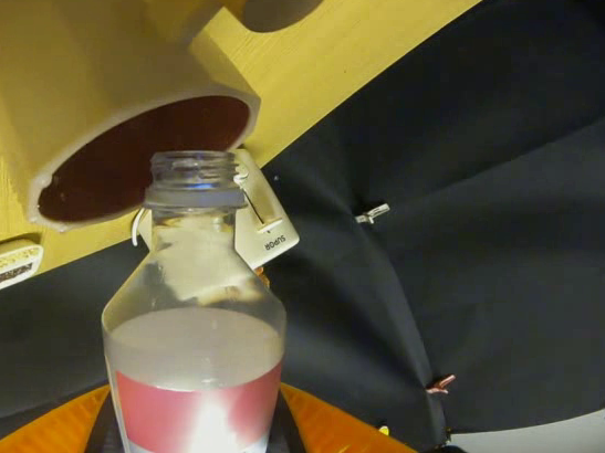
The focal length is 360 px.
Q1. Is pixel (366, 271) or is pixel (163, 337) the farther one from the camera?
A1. pixel (366, 271)

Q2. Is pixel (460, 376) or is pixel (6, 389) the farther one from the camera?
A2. pixel (460, 376)

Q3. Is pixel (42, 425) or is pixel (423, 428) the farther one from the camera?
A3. pixel (423, 428)

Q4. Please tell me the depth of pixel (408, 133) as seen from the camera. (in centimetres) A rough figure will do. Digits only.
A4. 96

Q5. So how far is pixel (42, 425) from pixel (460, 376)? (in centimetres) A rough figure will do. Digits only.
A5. 135

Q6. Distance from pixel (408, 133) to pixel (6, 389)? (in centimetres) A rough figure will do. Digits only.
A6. 115

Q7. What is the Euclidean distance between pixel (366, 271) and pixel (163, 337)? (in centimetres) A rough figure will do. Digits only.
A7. 104

